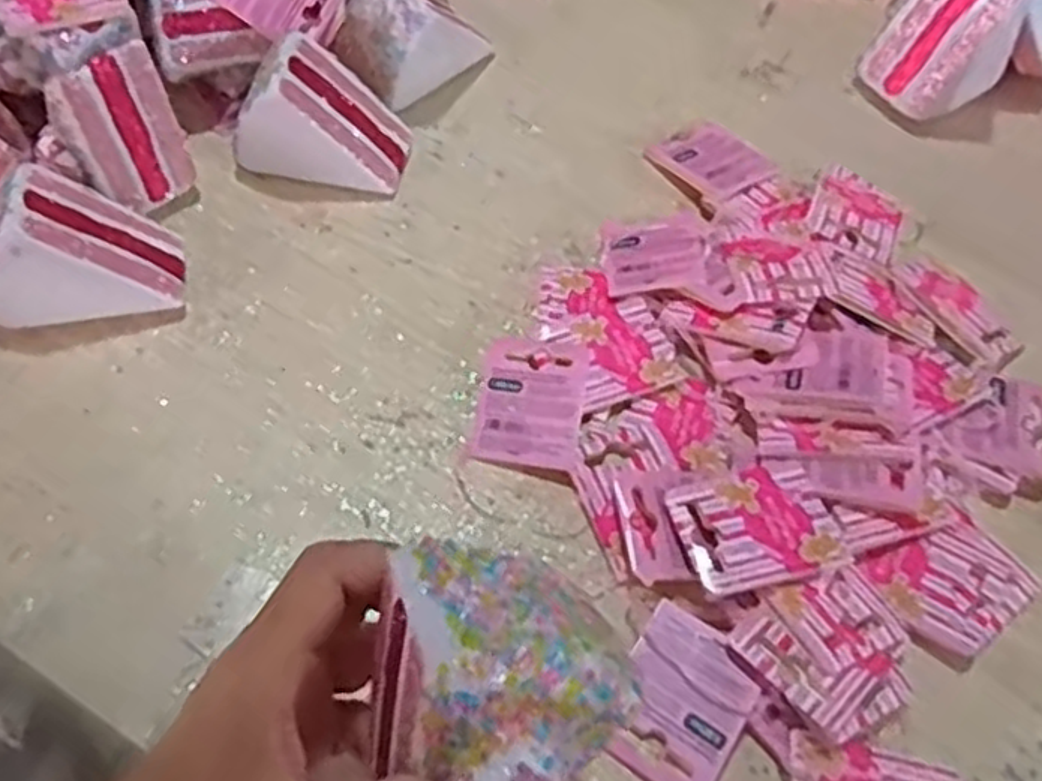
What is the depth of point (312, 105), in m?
0.460
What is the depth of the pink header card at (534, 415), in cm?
42.0
